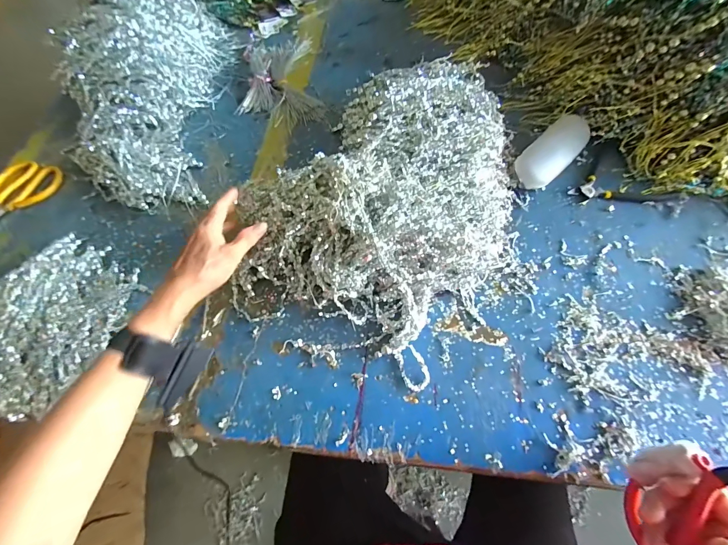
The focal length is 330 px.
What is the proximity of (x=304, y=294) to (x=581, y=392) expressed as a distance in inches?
13.34

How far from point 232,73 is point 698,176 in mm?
829

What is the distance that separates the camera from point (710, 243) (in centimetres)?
44.5

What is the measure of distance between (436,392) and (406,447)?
0.068m

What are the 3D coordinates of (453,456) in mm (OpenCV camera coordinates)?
(94, 193, 347)

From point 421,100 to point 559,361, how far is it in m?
0.389

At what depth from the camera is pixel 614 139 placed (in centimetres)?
51.9

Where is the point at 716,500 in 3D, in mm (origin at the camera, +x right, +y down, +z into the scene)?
(277, 179, 260)

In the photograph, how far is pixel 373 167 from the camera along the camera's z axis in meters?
0.409

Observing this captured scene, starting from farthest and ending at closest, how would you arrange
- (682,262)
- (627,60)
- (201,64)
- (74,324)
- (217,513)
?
(217,513)
(201,64)
(627,60)
(682,262)
(74,324)

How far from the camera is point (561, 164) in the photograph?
507mm

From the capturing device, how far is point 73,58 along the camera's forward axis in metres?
0.546

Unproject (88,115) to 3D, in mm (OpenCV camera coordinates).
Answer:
(-480, -274, 577)

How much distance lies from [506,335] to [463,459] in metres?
0.151

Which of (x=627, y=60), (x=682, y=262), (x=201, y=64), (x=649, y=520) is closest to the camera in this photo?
(x=649, y=520)

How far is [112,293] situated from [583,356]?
23.30 inches

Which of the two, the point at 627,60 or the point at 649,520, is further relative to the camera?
the point at 627,60

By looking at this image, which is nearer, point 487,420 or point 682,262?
point 487,420

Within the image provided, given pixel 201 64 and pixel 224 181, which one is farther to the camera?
pixel 201 64

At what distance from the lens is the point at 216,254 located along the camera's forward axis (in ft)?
1.166

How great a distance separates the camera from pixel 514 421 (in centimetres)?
36.1

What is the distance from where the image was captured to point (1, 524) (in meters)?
0.217

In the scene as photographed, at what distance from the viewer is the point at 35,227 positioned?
1.683 feet
